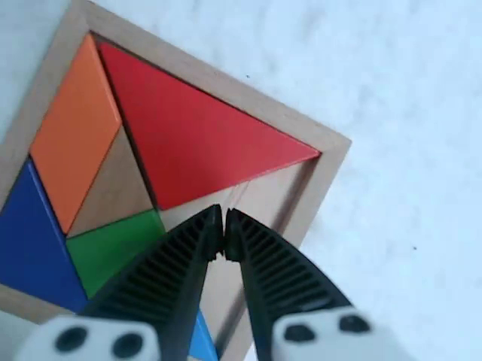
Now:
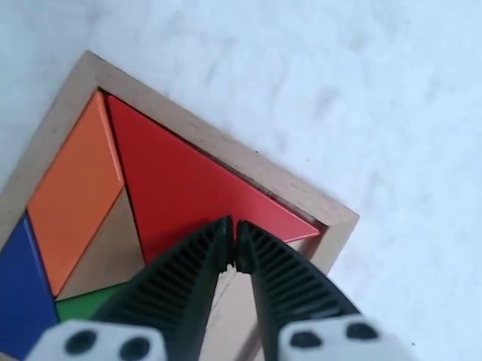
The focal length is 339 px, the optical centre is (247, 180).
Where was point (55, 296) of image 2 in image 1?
[65, 234]
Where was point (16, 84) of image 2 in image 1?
[11, 33]
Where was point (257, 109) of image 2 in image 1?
[245, 44]
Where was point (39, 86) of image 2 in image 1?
[33, 33]
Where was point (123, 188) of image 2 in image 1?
[120, 127]
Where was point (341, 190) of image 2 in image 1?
[333, 120]
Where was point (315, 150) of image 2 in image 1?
[305, 82]
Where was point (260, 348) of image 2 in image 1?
hidden
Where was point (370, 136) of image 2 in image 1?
[358, 65]
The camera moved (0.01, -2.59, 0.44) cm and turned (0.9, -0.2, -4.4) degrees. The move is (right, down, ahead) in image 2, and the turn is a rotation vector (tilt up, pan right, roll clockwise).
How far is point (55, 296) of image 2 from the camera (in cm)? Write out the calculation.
Same point in image 1: (65, 234)
Lens distortion: small
Corrected for the turn = (65, 234) rotated by (-0.9, 0.2, 4.4) degrees = (62, 225)
Shift in y = 225 - 296 = -71 px
Pixels from centre = 225 - 180 = 45 px
Depth = (focal length * move down - pixels from centre * move ahead) / shift = (339 * (-2.59) - 45 * 0.44) / (-71) = (-878.01 - 19.8) / (-71) = -897.81 / (-71) = 12.6 cm
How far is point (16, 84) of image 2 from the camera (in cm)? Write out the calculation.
Same point in image 1: (11, 33)
Lens distortion: small
Corrected for the turn = (11, 33) rotated by (-0.9, 0.2, 4.4) degrees = (26, 22)
Shift in y = 22 - 84 = -62 px
Pixels from centre = 22 - 180 = -158 px
Depth = (focal length * move down - pixels from centre * move ahead) / shift = (339 * (-2.59) - (-158) * 0.44) / (-62) = (-878.01 - (-69.52)) / (-62) = -808.49 / (-62) = 13.0 cm
